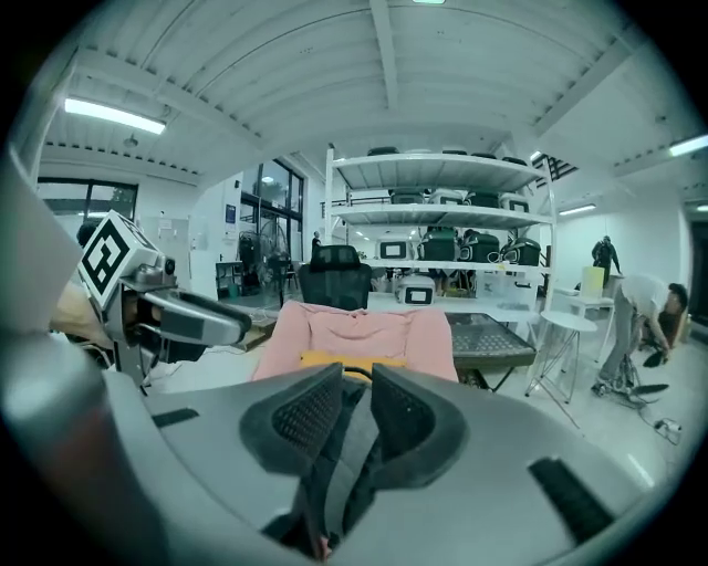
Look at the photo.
The scene depth at the spot at (205, 263) is 2.5 m.
Between the spot at (491, 314) and the spot at (205, 263), the distance is 4.3 m.
Checking the spot at (386, 153) against the spot at (216, 231), the farther from the camera turns out to be the spot at (216, 231).
Going straight from the spot at (309, 198) to the spot at (386, 153) covers 6.6 m.
Compared with the spot at (366, 284), the spot at (309, 198) is farther from the lens by 5.7 m.
In camera coordinates, the spot at (512, 292) has a depth of 1.2 m.
